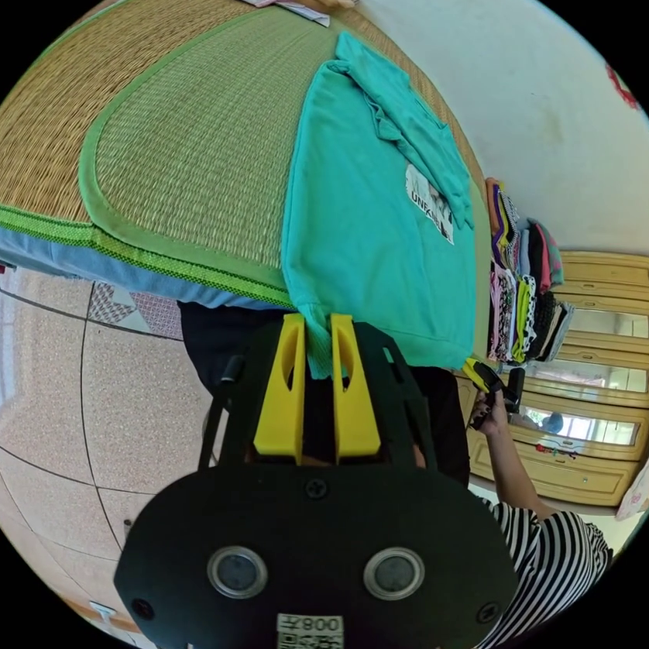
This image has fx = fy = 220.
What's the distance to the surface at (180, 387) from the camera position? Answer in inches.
34.3 inches.
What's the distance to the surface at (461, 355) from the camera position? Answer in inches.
26.4 inches.
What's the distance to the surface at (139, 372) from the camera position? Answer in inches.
28.8 inches.
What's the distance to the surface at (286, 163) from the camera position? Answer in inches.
10.0 inches.
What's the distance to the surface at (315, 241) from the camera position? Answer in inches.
10.6 inches.
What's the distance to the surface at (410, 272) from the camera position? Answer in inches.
16.8 inches.
